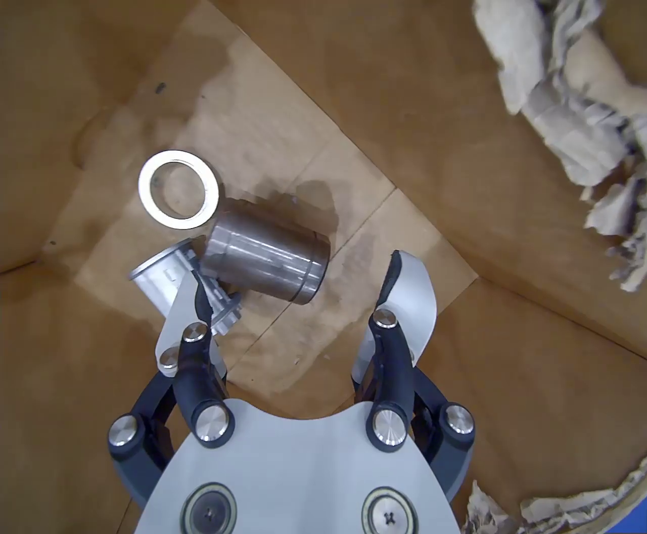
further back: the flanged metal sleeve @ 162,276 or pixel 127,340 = pixel 127,340
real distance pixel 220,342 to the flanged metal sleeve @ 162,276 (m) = 0.085
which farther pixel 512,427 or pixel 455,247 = pixel 455,247
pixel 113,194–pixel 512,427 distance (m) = 0.282
